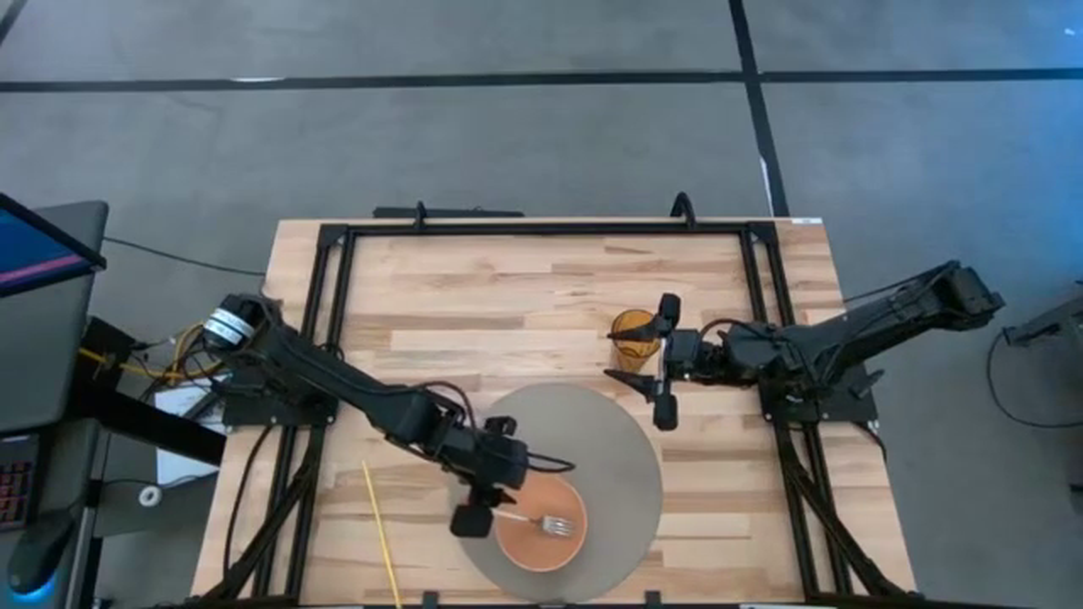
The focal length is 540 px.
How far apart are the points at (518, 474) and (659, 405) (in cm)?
21.2
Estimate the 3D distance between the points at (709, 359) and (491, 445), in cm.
31.9
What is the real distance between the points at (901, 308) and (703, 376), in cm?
27.4
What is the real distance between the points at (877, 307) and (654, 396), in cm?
31.7
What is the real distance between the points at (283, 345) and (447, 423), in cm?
22.0
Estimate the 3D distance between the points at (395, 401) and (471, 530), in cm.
21.1
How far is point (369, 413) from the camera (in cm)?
66.5
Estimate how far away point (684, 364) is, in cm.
69.1
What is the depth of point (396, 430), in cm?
66.9
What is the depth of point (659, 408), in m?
0.72
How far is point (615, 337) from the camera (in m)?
0.79
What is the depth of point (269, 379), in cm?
87.1
